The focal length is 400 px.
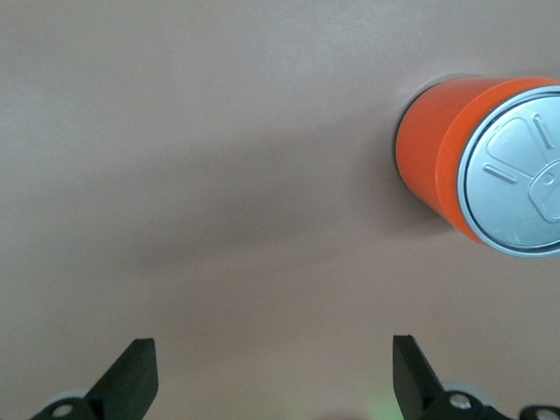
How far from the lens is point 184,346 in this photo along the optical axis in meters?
0.67

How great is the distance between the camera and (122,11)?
20.40 inches

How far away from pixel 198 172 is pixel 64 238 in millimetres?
229

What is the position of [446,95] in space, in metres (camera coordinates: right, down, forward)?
(0.190, -0.132, 0.445)

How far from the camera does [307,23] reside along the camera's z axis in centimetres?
51.5

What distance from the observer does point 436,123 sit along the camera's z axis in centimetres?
42.3

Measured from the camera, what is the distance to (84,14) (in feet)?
1.71

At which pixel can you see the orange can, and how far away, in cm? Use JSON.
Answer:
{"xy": [513, 169], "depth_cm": 36.1}

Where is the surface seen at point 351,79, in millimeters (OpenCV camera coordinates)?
(97, -177, 534)

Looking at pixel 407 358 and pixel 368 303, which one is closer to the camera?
pixel 407 358

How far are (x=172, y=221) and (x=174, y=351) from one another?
22.5cm

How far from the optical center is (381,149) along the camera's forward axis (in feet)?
1.84

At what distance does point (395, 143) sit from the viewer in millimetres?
559

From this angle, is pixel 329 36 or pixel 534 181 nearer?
pixel 534 181

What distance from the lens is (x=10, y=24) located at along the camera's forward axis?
1.727ft

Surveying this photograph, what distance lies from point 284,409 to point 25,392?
1.426 ft

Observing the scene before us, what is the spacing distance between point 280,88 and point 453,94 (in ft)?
0.74
